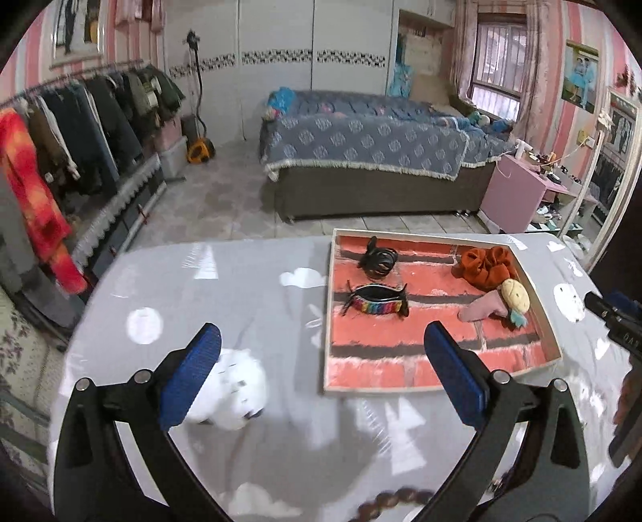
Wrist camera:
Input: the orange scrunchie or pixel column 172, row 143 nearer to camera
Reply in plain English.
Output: The orange scrunchie.
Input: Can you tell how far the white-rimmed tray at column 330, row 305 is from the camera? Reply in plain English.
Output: The white-rimmed tray at column 330, row 305 sits about 0.277 m away.
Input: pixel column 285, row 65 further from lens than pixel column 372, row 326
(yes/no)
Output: Yes
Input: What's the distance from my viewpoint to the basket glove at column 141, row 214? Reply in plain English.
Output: The camera can't see the basket glove from here.
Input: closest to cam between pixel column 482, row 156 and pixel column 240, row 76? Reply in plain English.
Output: Closer: pixel column 482, row 156
